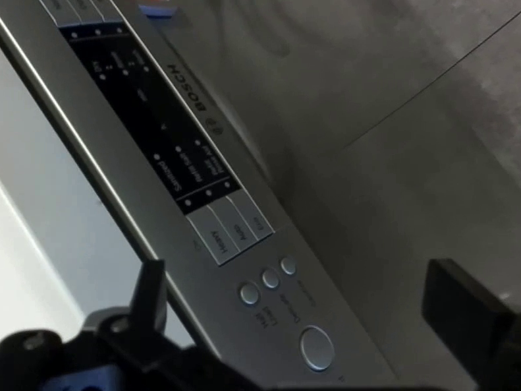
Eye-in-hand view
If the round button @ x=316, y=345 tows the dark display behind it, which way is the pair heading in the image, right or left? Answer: right
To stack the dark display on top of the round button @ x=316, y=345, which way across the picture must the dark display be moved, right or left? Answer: right
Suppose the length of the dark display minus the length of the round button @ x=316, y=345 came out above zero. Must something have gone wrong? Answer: no
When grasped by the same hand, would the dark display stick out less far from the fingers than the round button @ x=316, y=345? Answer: no
